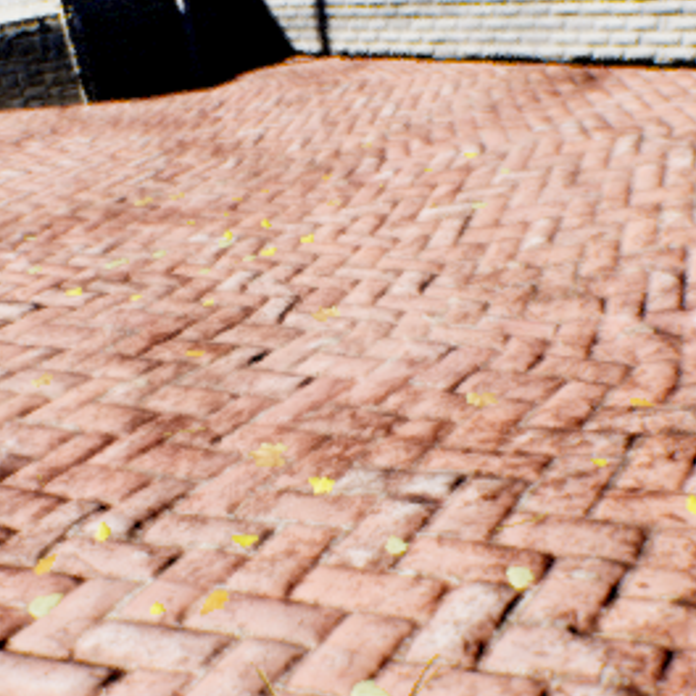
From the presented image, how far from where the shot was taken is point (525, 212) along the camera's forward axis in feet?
16.2

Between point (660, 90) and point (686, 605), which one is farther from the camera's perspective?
point (660, 90)

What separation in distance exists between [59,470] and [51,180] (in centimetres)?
364

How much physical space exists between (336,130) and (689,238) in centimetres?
311

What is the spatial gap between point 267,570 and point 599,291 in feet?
7.35

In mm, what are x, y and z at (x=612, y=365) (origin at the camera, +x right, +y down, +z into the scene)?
(1036, 66, 3522)

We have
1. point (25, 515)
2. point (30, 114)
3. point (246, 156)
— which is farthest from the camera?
point (30, 114)

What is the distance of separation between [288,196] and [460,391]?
2.54m

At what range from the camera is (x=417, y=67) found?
8.30m

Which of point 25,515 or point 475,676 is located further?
point 25,515

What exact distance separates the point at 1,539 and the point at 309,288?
6.68ft

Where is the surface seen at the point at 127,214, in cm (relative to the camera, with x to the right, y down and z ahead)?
(-145, -87, 537)

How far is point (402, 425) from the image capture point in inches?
127

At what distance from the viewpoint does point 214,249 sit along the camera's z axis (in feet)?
15.7

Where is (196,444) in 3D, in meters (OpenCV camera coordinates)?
(-0.59, 0.37, 3.18)

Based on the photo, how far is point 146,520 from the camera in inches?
111

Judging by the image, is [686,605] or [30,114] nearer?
[686,605]

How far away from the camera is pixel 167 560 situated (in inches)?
104

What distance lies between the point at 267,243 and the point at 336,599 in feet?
8.93

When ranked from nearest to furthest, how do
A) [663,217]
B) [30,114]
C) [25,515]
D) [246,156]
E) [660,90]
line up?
1. [25,515]
2. [663,217]
3. [246,156]
4. [660,90]
5. [30,114]

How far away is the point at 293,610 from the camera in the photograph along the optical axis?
8.06 ft

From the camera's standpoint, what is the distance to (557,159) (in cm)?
564

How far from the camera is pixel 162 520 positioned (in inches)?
111
